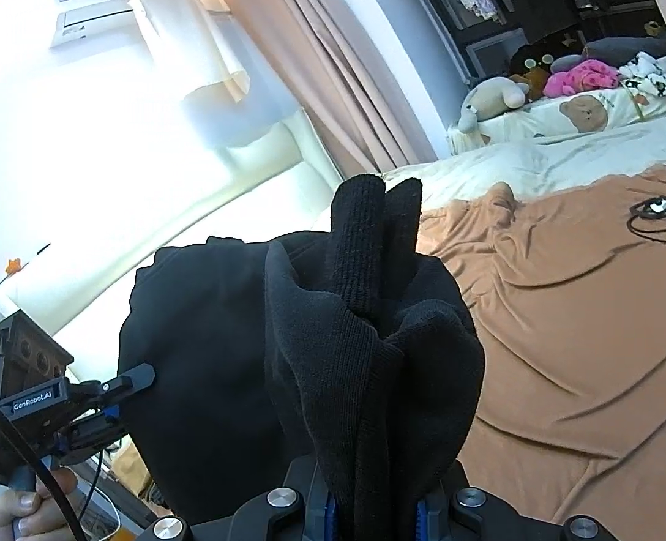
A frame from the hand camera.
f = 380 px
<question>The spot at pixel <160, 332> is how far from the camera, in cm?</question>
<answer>22.2</answer>
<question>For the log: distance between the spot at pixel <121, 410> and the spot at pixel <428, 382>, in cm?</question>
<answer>21.2</answer>
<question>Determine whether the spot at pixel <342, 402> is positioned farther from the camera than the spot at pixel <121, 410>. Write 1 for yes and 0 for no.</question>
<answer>0</answer>
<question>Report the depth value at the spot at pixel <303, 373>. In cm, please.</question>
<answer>8.1</answer>
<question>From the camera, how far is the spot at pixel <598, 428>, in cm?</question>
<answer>23.7</answer>
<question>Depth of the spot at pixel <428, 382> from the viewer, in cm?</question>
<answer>8.2</answer>
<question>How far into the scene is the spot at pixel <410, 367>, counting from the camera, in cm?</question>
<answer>8.2</answer>
